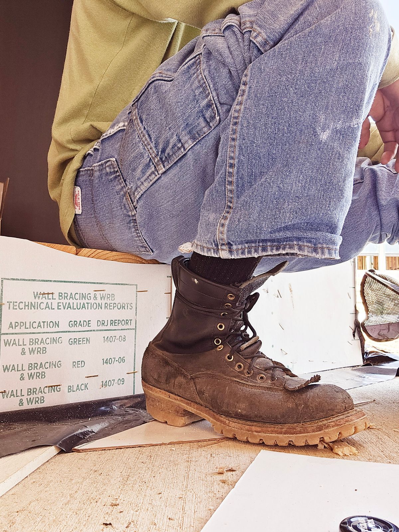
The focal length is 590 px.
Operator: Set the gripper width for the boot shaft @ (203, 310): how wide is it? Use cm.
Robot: roughly 12.8cm
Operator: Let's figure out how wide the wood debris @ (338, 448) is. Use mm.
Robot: 17mm or so.
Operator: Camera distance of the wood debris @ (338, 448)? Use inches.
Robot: Depth: 29.3in.
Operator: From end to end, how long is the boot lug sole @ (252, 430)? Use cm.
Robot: It measures roughly 28.9cm.
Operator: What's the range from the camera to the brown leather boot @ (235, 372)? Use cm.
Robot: The brown leather boot @ (235, 372) sits about 79.9cm away.
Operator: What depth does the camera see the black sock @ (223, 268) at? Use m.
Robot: The depth is 0.798m.
